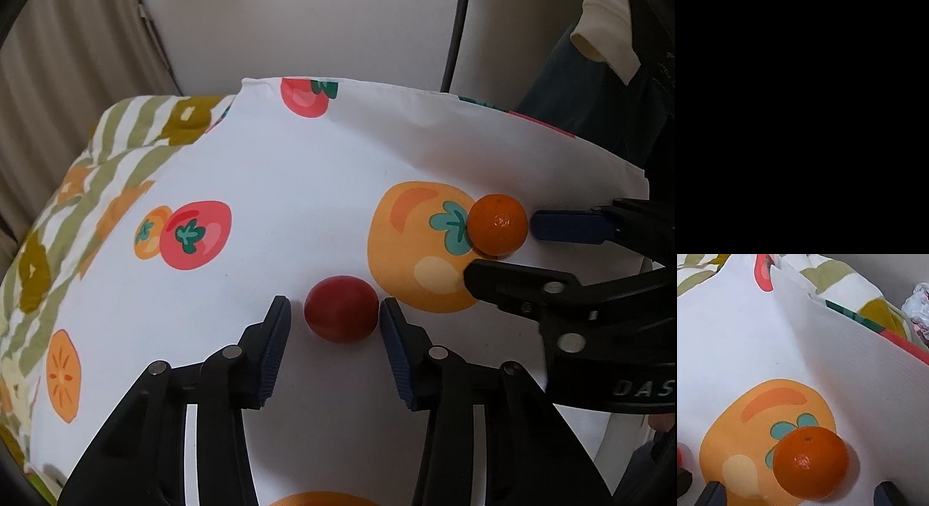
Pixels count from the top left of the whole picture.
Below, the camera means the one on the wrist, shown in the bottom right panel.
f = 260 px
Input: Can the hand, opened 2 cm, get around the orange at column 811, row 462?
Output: No
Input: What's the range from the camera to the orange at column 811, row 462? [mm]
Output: The camera is 117 mm from the orange at column 811, row 462.
